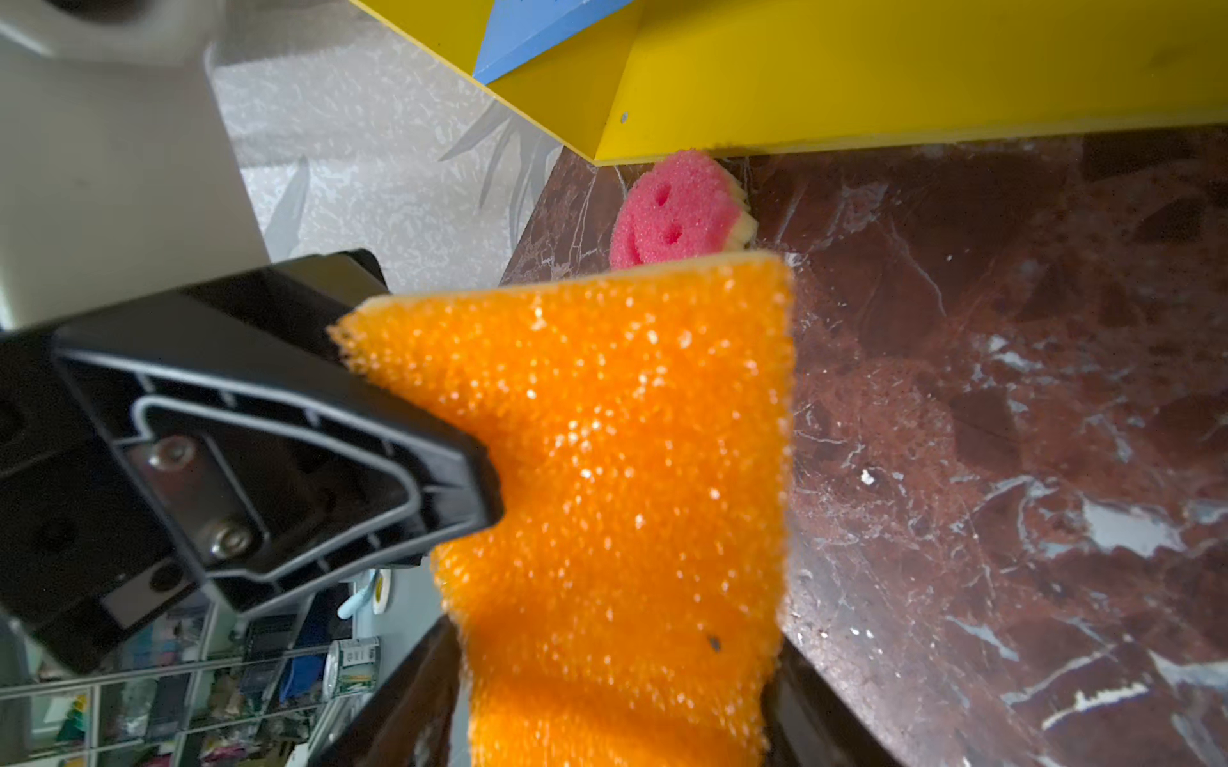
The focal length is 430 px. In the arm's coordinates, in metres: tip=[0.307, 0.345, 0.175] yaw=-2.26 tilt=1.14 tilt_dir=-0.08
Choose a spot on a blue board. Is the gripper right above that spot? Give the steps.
Blue board: at (531, 25)
Going straight down, the gripper lands at: (593, 633)
Gap right in the image ≈ -0.078 m
Gap up in the image ≈ 0.309 m
Image right, in the arm's axes = (cos(yaw), sin(yaw)) = (cos(-2.26), sin(-2.26)) = (-0.636, -0.772)
Image up, in the arm's axes = (-sin(yaw), cos(yaw)) = (0.772, -0.636)
Move = gap right · image right + gap up · image up = -0.078 · (-0.636, -0.772) + 0.309 · (0.772, -0.636) = (0.288, -0.136) m
Target = tip + move = (0.307, 0.345) + (0.288, -0.136) = (0.595, 0.209) m
Length of the move = √(0.288² + (-0.136)²) = 0.318 m
Lined up (within 0.02 m)? 0.318 ≥ 0.02, so no
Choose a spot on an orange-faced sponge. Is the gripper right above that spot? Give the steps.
Orange-faced sponge: at (620, 381)
Going straight down, the gripper lands at: (593, 633)
Gap right in the image ≈ 0.036 m
Gap up in the image ≈ 0.038 m
Image right, in the arm's axes = (cos(yaw), sin(yaw)) = (cos(-2.26), sin(-2.26)) = (-0.636, -0.772)
Image up, in the arm's axes = (-sin(yaw), cos(yaw)) = (0.772, -0.636)
Move = gap right · image right + gap up · image up = 0.036 · (-0.636, -0.772) + 0.038 · (0.772, -0.636) = (0.006, -0.052) m
Target = tip + move = (0.307, 0.345) + (0.006, -0.052) = (0.313, 0.293) m
Length of the move = √(0.006² + (-0.052)²) = 0.052 m
Lined up (within 0.02 m)? 0.052 ≥ 0.02, so no
